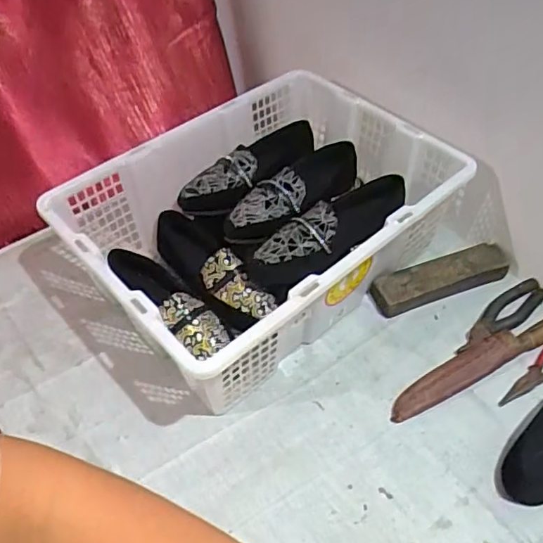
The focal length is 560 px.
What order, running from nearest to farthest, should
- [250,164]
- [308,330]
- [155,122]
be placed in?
1. [308,330]
2. [250,164]
3. [155,122]

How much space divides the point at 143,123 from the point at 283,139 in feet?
0.89

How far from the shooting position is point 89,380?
0.73 m

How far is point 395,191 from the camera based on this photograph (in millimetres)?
777

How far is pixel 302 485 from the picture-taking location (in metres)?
0.63

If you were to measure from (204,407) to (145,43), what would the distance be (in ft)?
1.94

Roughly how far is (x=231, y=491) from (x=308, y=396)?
14.8cm

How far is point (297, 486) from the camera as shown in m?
0.63

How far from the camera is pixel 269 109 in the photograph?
866mm

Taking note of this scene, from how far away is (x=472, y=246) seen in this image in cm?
81.0

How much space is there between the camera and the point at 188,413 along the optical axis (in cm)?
69.7

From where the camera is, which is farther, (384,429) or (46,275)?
(46,275)

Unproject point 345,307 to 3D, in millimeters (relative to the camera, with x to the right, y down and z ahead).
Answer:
(99, 48, 755)

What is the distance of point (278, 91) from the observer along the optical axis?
849 mm

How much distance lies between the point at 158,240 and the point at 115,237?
2.44 inches

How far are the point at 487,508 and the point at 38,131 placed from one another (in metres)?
0.84

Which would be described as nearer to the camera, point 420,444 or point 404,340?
point 420,444

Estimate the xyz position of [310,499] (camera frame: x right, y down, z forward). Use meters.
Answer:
(0.043, 0.252, 0.622)

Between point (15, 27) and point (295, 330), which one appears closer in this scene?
point (295, 330)

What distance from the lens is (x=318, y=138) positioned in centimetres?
90.6

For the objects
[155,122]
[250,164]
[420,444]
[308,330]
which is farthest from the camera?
[155,122]

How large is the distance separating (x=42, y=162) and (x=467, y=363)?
2.414 feet

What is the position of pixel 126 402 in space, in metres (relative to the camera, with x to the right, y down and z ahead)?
(-0.180, 0.162, 0.700)
